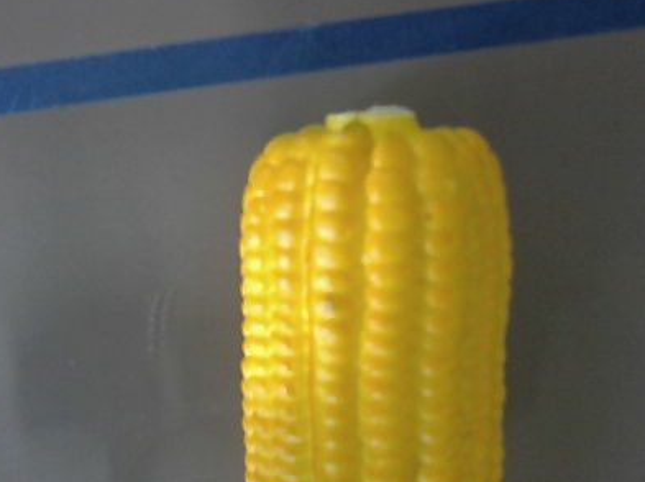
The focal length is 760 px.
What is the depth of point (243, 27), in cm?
16.2
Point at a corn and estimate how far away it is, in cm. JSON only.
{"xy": [376, 231], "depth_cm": 12.4}
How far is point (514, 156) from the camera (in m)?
0.17
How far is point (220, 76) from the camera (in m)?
0.16
